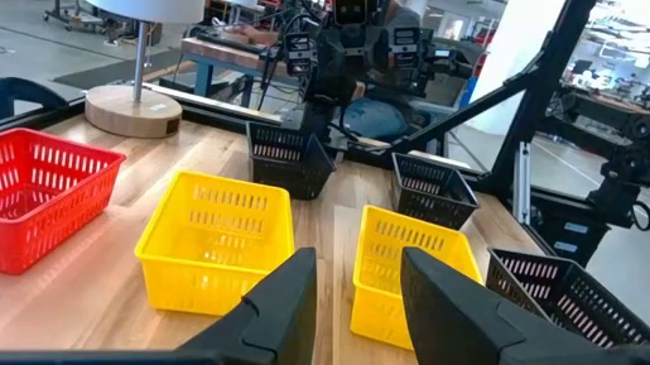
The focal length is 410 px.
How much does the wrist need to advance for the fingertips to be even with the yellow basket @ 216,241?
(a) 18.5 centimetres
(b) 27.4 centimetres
b
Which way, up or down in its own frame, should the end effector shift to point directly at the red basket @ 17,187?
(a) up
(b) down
b
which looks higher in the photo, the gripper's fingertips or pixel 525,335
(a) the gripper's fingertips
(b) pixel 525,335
a
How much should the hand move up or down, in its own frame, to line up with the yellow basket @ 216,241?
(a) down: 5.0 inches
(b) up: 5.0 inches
a
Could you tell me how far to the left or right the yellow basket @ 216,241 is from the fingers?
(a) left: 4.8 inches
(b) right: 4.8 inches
a
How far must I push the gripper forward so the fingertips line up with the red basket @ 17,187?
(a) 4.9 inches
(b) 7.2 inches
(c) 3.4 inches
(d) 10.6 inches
d
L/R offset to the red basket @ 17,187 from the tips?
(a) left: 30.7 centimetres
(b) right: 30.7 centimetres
a
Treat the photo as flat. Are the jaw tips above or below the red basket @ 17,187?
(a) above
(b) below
b
